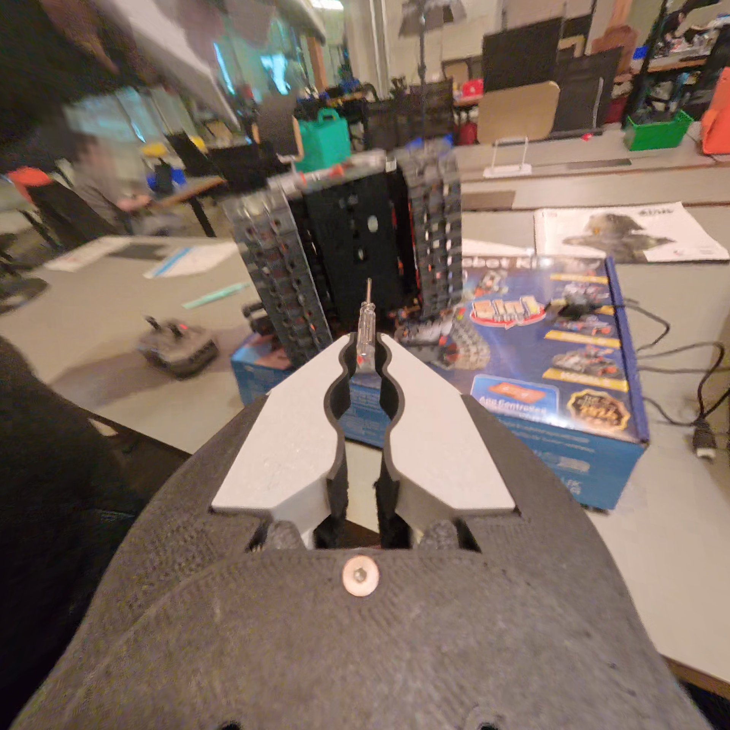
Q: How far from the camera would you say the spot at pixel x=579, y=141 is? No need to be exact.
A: 179 cm.
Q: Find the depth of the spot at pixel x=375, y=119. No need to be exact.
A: 255 cm.
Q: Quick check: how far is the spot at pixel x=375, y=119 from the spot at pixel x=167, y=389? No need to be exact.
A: 303 cm.
